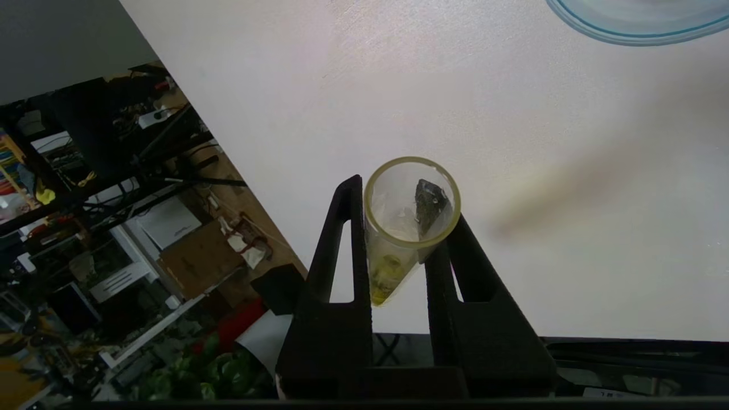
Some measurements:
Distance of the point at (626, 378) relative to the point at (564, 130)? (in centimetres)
About 19.3 centimetres apart.

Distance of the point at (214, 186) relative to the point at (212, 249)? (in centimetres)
About 45.5 centimetres apart.

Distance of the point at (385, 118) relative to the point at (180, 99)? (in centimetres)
About 217.6 centimetres apart.

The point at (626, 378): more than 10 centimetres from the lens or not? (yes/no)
yes

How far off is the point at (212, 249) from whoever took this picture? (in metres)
Looks like 2.286 metres.

